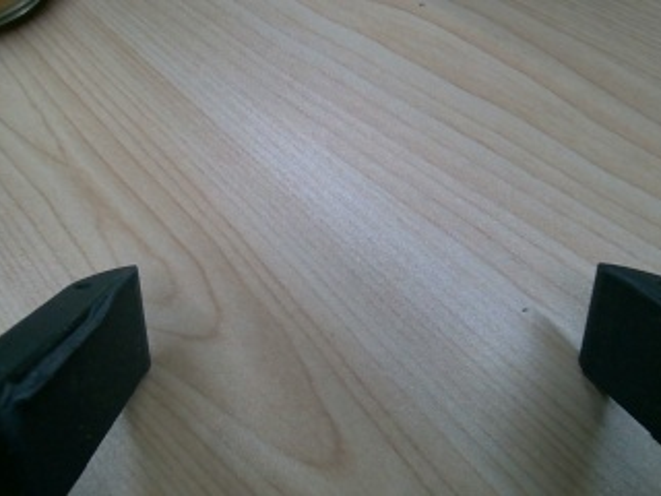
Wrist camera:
**Question:** Between pixel (x=451, y=213) and pixel (x=298, y=401), which is at greater depth?
[1] pixel (x=451, y=213)
[2] pixel (x=298, y=401)
**Answer:** [1]

**Question:** dist pixel (x=436, y=317) to pixel (x=399, y=306) (cm)?
**Answer:** 1 cm.

**Question:** Is pixel (x=257, y=89) out past 30 cm from the camera?
[1] Yes
[2] No
**Answer:** [2]

**Question:** How far is pixel (x=610, y=420) from where the picture was taken?
[1] 10 cm
[2] 5 cm
[3] 19 cm
**Answer:** [1]

**Question:** What is the depth value of pixel (x=399, y=306)?
[1] 19 cm
[2] 6 cm
[3] 11 cm
**Answer:** [3]

**Question:** Which one's nearer, pixel (x=436, y=317) or pixel (x=360, y=23)?
[1] pixel (x=360, y=23)
[2] pixel (x=436, y=317)
**Answer:** [2]

